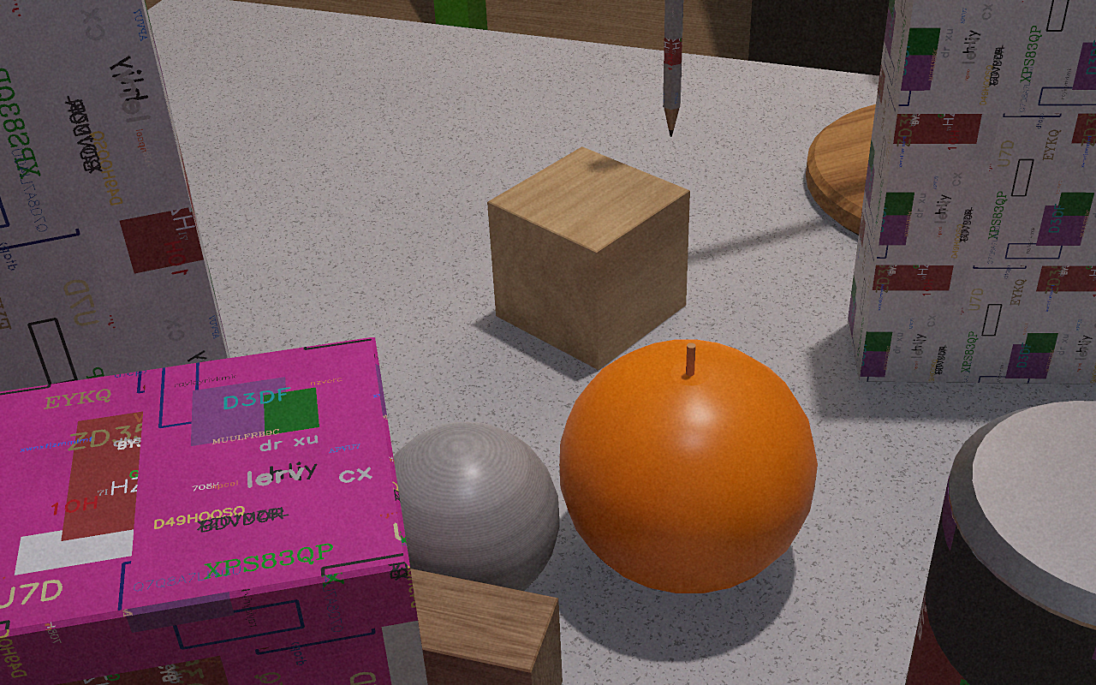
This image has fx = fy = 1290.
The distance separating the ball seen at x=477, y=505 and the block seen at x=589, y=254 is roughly 0.128 metres.
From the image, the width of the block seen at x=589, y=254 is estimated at 0.087 metres.
